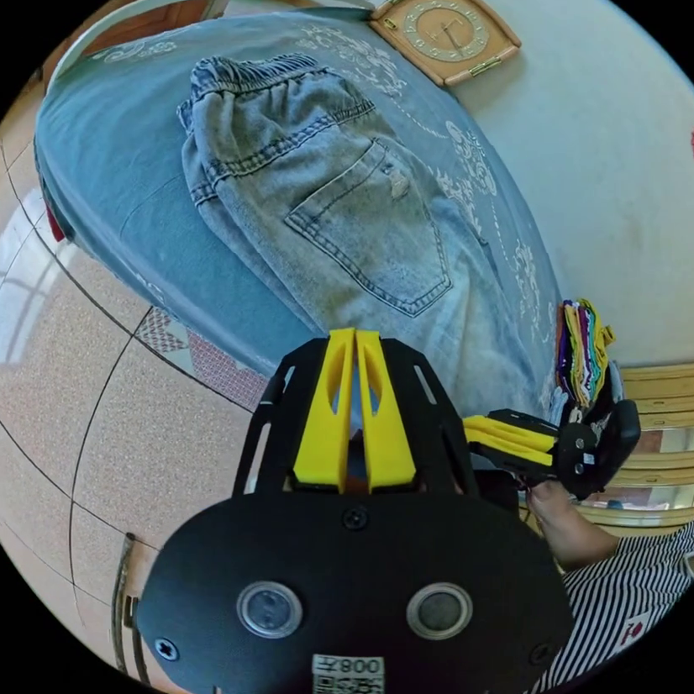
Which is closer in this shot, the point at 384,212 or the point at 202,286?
the point at 202,286

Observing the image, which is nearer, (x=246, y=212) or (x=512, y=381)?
(x=246, y=212)

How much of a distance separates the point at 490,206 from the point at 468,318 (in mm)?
487

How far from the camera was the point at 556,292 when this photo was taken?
1065 mm

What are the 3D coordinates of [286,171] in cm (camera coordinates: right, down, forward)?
(-5.9, -16.5, 18.3)

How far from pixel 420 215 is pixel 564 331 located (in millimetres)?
1255

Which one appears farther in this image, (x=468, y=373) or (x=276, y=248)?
(x=468, y=373)

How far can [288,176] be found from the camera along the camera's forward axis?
18.5cm

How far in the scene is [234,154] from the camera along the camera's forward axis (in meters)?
0.15

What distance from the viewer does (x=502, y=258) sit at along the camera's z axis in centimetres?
57.7

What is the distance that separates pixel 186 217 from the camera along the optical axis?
171 millimetres

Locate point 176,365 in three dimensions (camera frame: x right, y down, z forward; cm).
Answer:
(-59.5, 6.8, 69.7)

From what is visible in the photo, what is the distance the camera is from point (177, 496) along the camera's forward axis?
65.1 cm

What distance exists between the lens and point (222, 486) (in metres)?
0.75

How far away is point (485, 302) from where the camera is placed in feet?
1.40

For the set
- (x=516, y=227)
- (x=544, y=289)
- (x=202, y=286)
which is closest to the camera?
(x=202, y=286)

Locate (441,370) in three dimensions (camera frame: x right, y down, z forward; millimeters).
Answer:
(135, 33, 321)

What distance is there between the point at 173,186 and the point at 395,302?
0.925 ft

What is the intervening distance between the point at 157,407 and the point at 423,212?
0.95 m

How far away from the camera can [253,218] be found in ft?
0.57

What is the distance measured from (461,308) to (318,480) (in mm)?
364

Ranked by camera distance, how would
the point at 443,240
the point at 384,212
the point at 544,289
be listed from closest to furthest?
the point at 384,212
the point at 443,240
the point at 544,289

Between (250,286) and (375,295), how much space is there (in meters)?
0.14
